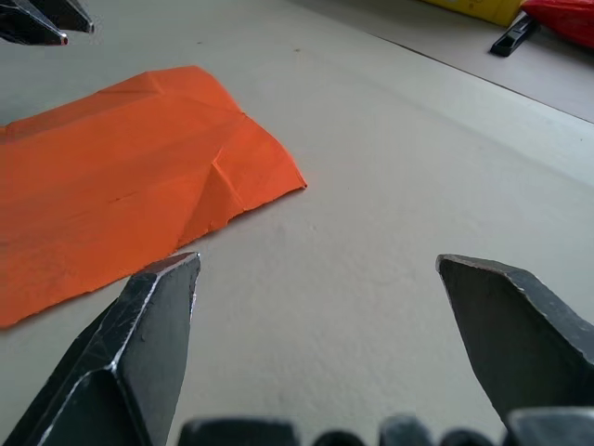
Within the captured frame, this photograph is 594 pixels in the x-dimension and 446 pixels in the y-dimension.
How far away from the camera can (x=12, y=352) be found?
0.435 feet

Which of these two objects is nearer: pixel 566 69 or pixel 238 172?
pixel 238 172

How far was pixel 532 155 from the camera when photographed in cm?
19.3

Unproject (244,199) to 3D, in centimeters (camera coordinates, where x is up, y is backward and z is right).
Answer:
(1.0, -17.3, -2.5)

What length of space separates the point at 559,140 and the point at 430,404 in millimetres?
171

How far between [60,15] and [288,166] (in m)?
0.132

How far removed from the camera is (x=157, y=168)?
18.8 cm

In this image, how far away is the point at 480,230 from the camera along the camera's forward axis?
0.161 m

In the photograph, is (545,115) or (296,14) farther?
(296,14)

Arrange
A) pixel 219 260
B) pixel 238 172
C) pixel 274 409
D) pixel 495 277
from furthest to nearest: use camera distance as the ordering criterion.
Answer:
pixel 238 172 → pixel 219 260 → pixel 274 409 → pixel 495 277

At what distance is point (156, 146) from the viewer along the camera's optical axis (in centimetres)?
19.8

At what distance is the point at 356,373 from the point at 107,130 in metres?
0.185

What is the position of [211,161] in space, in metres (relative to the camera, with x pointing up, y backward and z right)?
(0.031, -0.189, -0.045)

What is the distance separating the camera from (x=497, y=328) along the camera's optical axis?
76 mm

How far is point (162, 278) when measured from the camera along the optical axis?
7.6cm

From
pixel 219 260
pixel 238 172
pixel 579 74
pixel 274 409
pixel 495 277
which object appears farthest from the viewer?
pixel 579 74

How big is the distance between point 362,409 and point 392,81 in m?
0.197

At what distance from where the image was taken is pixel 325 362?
0.126 metres

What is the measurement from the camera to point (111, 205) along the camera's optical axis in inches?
6.84

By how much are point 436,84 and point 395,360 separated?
185 millimetres

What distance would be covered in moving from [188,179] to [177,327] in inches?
4.48

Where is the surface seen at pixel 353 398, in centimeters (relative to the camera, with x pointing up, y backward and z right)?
(-5.8, -11.8, 1.8)

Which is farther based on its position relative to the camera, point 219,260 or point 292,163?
point 292,163
